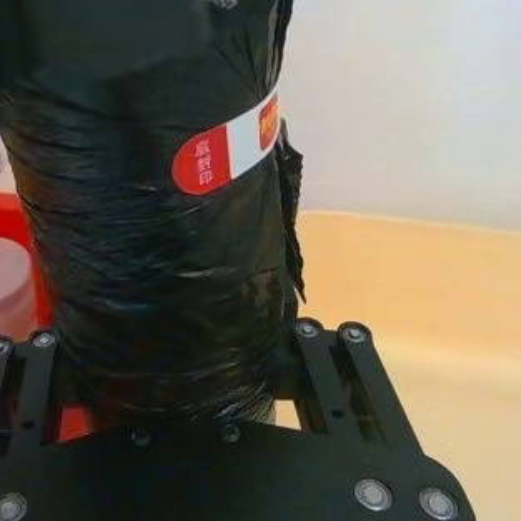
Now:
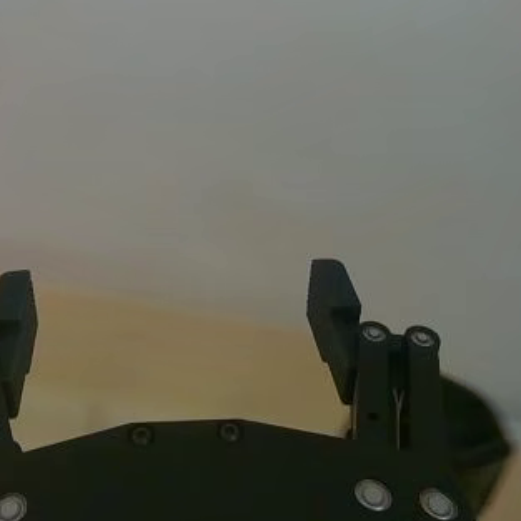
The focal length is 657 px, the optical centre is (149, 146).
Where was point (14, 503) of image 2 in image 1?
on the gripper
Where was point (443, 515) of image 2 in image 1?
on the gripper
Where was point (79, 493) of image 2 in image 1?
on the gripper
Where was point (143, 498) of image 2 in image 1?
on the gripper
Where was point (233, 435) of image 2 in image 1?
on the gripper
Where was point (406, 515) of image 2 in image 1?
on the gripper
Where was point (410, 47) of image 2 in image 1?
out of view
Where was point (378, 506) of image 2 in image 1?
on the gripper
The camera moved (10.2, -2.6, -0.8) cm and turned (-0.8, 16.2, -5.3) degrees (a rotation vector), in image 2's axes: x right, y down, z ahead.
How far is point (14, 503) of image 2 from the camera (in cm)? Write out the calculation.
In image 1: it moves with the camera, so can't triangulate
Depth by eye: about 10.2 cm
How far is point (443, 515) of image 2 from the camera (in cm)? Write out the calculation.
In image 1: it moves with the camera, so can't triangulate
Depth by eye: about 9.7 cm
